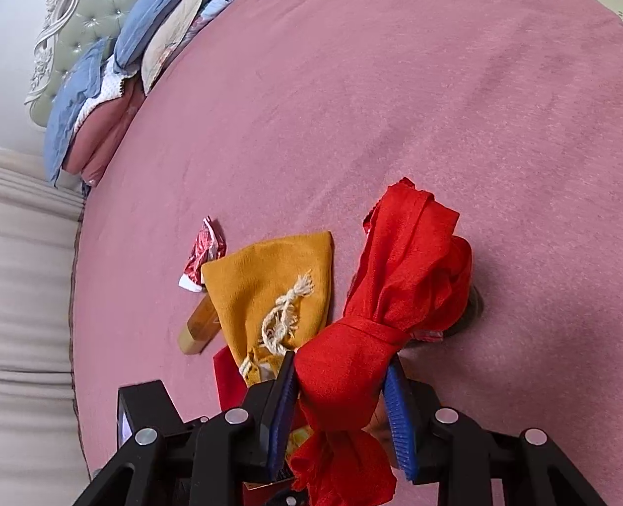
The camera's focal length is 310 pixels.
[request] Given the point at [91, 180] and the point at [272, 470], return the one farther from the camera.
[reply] point at [91, 180]
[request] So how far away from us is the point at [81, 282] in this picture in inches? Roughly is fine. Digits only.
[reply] 42
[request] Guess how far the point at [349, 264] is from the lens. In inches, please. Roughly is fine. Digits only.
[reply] 10
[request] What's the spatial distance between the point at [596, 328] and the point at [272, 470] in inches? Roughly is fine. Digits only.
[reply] 8
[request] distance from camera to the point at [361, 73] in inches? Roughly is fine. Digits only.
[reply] 11
